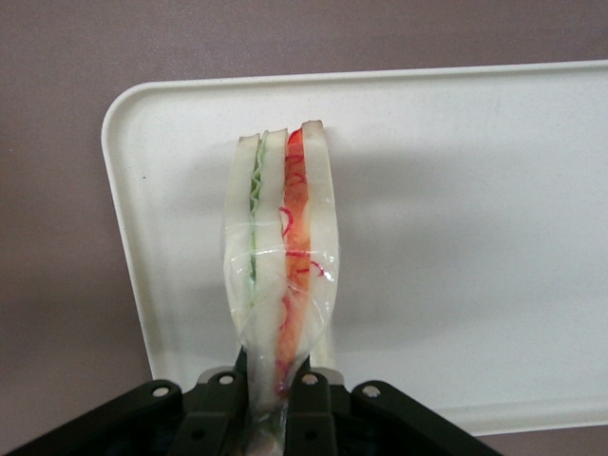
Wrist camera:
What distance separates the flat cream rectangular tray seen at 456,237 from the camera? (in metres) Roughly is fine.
0.25 metres
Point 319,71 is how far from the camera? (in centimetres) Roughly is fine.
21 centimetres
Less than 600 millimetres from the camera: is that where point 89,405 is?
yep
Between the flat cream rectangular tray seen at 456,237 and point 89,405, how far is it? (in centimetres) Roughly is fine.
29 centimetres
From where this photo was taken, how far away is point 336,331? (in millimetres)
263 millimetres
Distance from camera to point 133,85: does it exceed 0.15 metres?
yep
